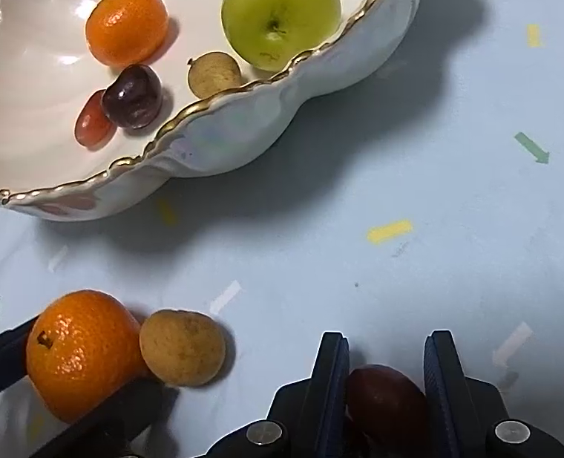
### What's the length of the vector from point (478, 309) to point (85, 110)?
A) 19 centimetres B) 42 centimetres
A

### How much extra distance from the camera does point (85, 110) have compared with point (557, 107)?
A) 6 centimetres B) 3 centimetres
A

### Need depth of point (249, 168) from the camera.
A) 18 centimetres B) 58 centimetres C) 32 centimetres D) 10 centimetres
A

### Give me the depth of point (323, 398).
A) 2 centimetres B) 9 centimetres C) 5 centimetres
B

### Measure point (557, 107) to point (181, 430), straight line.
A) 18 centimetres B) 3 centimetres C) 5 centimetres D) 9 centimetres
A

### Quick one: depth of point (478, 309)?
A) 9 centimetres B) 6 centimetres C) 13 centimetres D) 18 centimetres
C

### Check if point (15, 50) is closer to camera than point (181, 430).
A) No B) Yes
A

### what is distance between point (323, 398) and point (249, 168)
A) 11 centimetres B) 5 centimetres C) 2 centimetres
A

